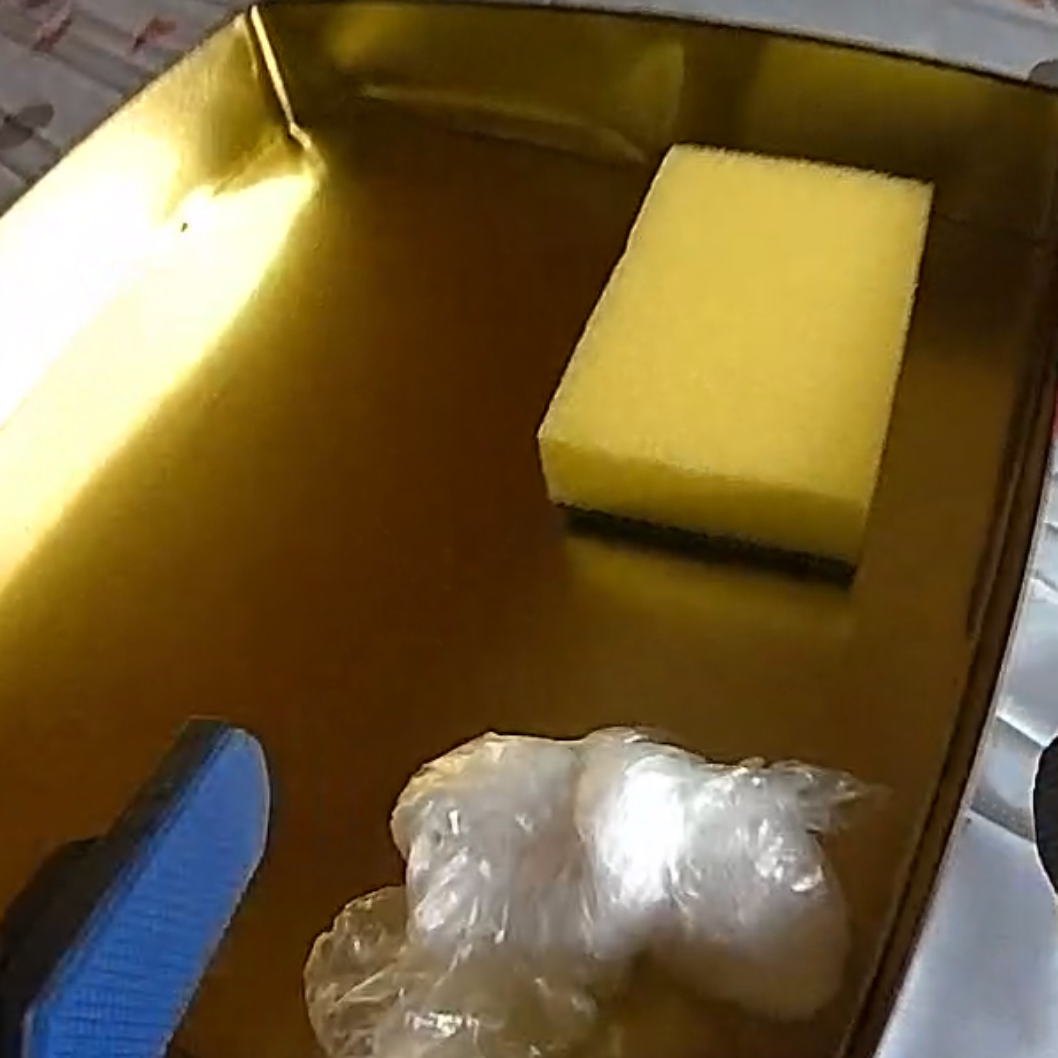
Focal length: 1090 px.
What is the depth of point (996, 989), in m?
0.17
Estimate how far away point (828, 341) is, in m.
0.23
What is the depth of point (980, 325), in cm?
27.3
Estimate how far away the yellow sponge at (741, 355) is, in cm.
23.4
